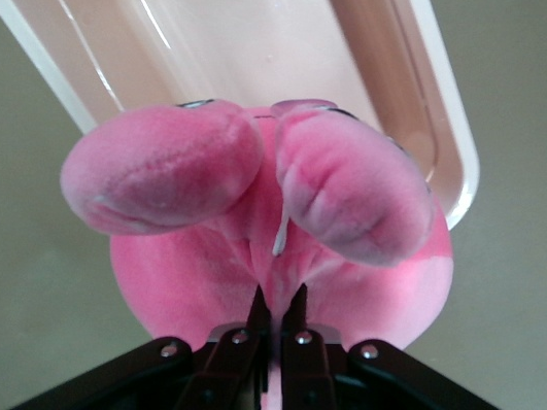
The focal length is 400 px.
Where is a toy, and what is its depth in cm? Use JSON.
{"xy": [219, 199], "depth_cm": 13.6}
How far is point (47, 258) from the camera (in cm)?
45.6
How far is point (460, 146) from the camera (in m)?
0.28
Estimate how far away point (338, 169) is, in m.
0.13
